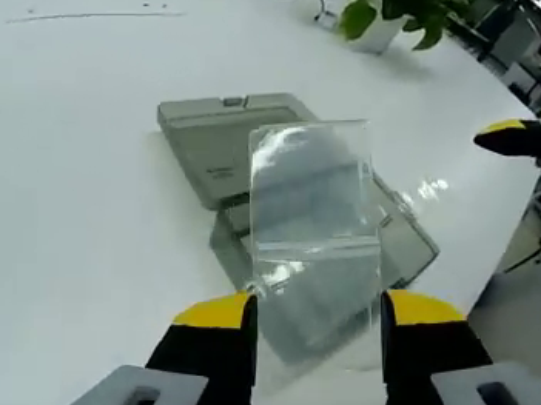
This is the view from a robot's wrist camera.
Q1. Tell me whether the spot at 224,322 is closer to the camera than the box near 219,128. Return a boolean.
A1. True

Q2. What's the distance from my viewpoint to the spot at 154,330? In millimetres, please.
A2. Its depth is about 192 mm.

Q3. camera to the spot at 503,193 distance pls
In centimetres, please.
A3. The spot at 503,193 sits about 50 cm away.

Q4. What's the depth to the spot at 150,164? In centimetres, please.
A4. The spot at 150,164 sits about 27 cm away.

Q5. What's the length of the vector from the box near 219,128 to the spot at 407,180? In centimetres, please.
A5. Roughly 25 cm in a straight line.

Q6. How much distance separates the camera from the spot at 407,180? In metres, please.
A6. Roughly 0.40 m.

